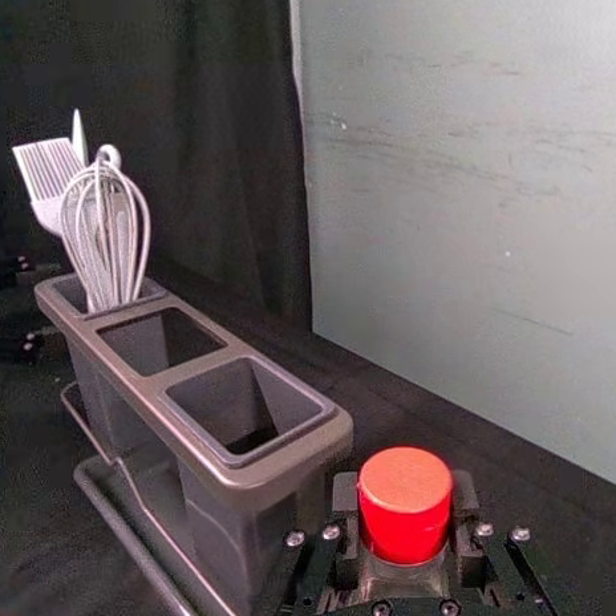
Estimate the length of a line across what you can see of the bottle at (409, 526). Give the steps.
Real size ≈ 2.3 cm
Edges: (362, 525), (446, 528)
Size in the image = √((446 − 362)² + (528 − 525)²) = 84 px
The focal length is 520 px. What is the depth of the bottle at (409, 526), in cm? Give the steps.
Depth = focal length × real size / size in the image = 520 × 2.3 / 84 = 14.2 cm
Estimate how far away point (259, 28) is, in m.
0.834
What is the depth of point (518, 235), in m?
0.717
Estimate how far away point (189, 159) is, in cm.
88.8
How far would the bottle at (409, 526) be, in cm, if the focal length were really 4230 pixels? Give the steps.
Depth = focal length × real size / size in the image = 4230 × 2.3 / 84 = 115.8 cm
